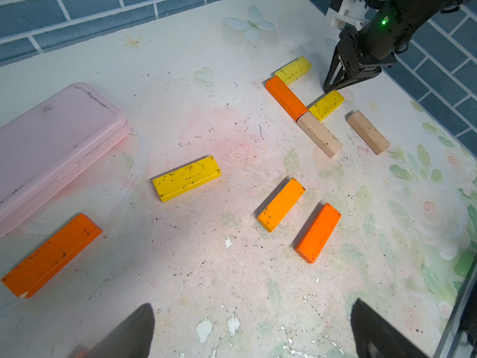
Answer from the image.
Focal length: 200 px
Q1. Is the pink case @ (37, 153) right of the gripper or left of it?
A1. left

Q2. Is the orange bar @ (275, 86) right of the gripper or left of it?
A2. right

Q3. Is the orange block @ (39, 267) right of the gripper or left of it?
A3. left

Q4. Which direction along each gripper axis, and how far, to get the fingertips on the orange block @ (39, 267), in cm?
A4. left 22.8 cm / down 7.6 cm / forward 9.3 cm

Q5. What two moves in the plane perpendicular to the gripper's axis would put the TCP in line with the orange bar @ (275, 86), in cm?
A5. right 4.2 cm / up 8.1 cm

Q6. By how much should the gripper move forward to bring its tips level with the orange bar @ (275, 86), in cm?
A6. roughly 34.2 cm

